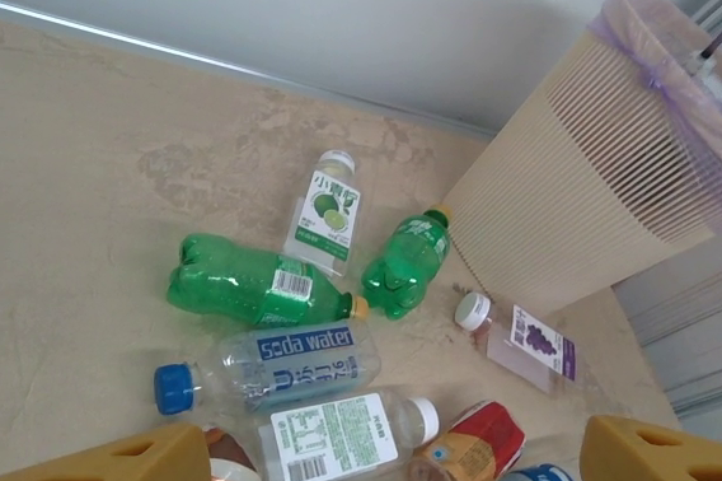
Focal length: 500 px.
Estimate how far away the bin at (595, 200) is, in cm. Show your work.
Actual size ~ 21.8 cm
Edge pixels: (559, 62), (652, 265)
Size in the image = sqrt((652 - 559)**2 + (265 - 62)**2) = 223 px
Distance = focal length * actual size / size in the image = 500 * 21.8 / 223 = 48.9 cm
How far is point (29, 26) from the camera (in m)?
0.46
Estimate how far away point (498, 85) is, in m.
0.83
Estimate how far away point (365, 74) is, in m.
0.74
